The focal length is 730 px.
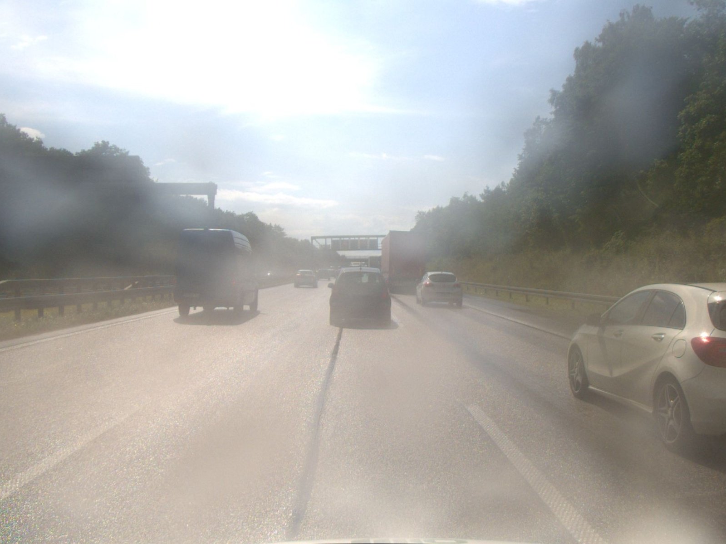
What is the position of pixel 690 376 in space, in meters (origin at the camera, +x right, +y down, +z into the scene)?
(2.74, 0.84, 6.10)

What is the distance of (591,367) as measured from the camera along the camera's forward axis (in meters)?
8.65

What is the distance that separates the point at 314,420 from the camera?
738 centimetres

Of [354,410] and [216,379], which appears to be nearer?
[354,410]

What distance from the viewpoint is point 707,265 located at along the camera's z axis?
26.7 m

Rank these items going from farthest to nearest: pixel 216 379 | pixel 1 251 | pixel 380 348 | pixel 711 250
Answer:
pixel 1 251 > pixel 711 250 > pixel 380 348 > pixel 216 379

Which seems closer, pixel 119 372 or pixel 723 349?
pixel 723 349

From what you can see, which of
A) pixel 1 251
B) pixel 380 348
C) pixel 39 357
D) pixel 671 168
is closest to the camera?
pixel 39 357

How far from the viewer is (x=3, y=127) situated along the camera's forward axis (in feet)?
248

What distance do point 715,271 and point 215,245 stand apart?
16.9m

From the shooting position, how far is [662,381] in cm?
665

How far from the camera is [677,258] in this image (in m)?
29.8

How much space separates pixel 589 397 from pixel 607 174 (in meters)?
35.9

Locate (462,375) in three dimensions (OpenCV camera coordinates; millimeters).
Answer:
(1442, 1433, 10607)

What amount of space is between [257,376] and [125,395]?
2.24 metres

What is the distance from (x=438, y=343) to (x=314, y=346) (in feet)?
8.79

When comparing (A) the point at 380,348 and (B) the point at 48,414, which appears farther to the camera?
(A) the point at 380,348

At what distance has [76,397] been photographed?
334 inches

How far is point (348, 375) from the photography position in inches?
423

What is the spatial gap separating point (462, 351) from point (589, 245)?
33513 millimetres

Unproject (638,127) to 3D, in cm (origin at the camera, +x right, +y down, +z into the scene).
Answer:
(1546, -776, 4097)

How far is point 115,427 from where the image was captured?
7155 mm

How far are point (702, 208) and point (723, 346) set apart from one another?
29050 millimetres
